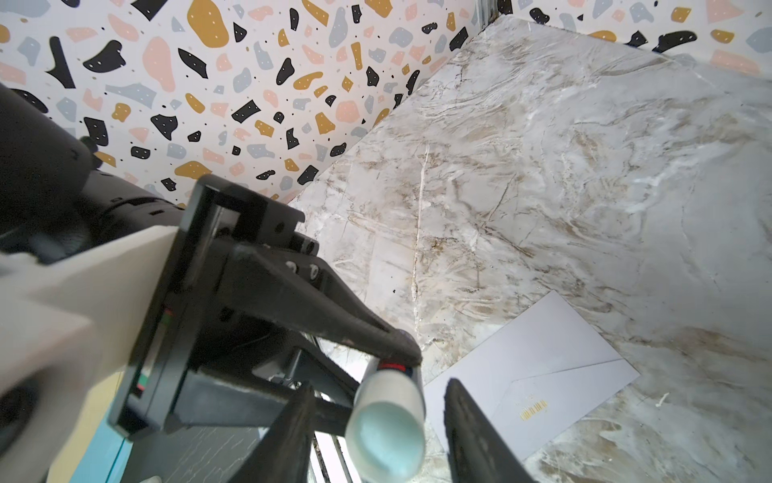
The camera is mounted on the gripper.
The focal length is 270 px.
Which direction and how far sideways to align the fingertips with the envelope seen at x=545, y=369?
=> 196 millimeters to the right
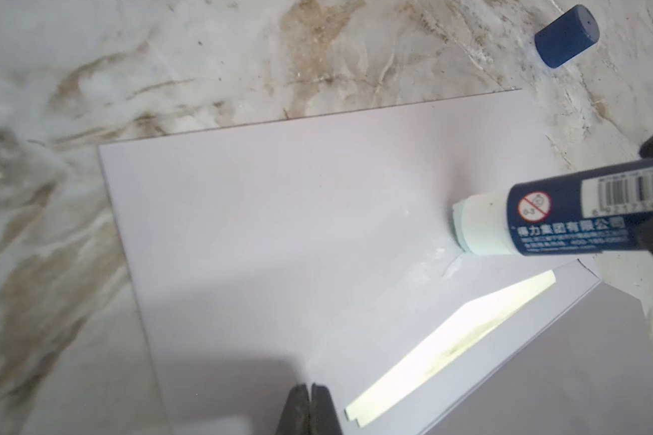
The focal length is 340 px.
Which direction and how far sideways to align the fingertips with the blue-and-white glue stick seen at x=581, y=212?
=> 82 millimeters to the right
